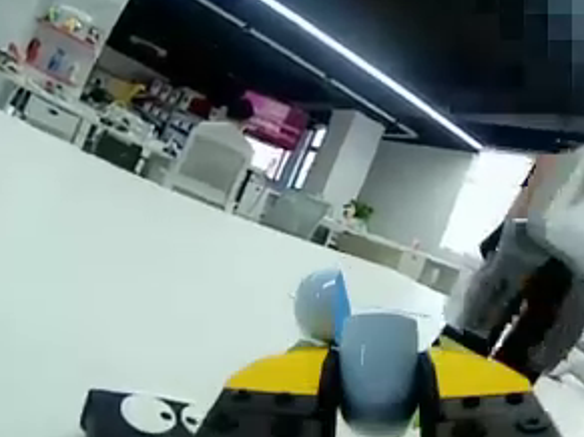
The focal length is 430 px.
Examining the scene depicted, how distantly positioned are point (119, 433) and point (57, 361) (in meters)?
0.086

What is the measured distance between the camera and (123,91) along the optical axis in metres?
5.270

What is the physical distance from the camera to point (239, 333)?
0.360 m

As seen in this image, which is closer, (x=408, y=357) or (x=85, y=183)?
(x=408, y=357)

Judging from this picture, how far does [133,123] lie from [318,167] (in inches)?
130.23

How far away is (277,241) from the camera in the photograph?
1044 mm

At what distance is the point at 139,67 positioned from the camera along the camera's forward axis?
5.611m

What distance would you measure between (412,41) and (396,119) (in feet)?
7.545

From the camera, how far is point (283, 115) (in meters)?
3.417

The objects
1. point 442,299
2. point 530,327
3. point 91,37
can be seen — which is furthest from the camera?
point 91,37

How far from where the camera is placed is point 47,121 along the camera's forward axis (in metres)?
2.451

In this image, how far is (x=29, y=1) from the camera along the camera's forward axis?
3715 millimetres

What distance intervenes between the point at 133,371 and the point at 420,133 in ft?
19.864

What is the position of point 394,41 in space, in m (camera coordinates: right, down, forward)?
(0.936, -1.666, 3.637)

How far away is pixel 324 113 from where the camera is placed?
6228 mm

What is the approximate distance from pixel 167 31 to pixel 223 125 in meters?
3.771

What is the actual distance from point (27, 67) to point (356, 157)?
14.943 ft

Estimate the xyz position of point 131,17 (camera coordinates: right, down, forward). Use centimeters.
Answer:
(-245.0, -274.0, 529.7)

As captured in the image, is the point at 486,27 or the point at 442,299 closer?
the point at 442,299

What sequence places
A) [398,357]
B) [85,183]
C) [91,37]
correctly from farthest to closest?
[91,37]
[85,183]
[398,357]

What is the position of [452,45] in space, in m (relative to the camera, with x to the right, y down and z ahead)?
(1.372, -1.498, 3.249)

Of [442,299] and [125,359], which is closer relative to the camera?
[125,359]

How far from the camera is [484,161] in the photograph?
519.8 centimetres
